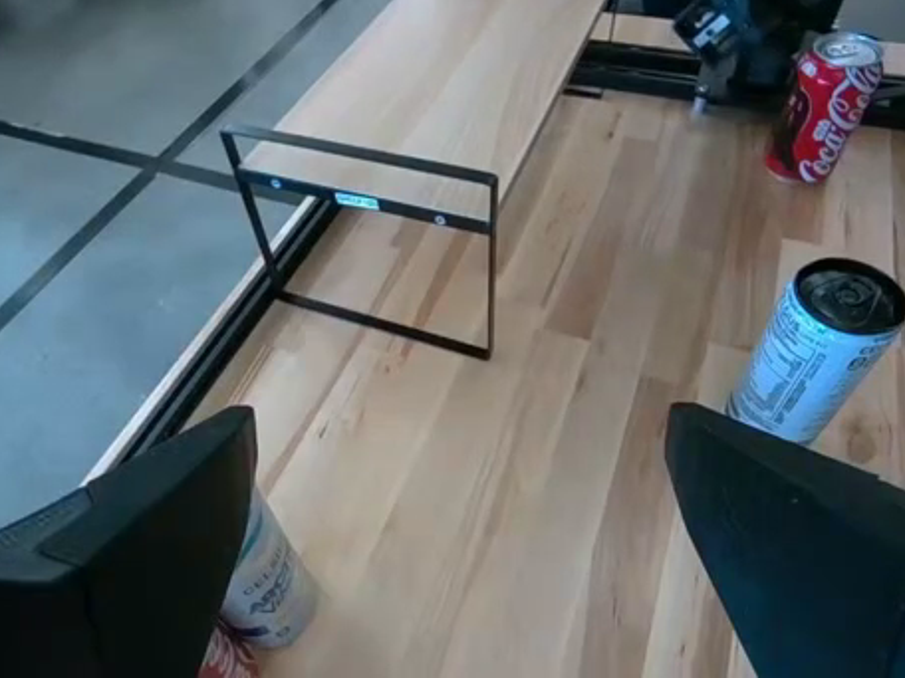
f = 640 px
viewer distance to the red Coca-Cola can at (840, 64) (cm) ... 53.4
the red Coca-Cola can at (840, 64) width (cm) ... 6.2
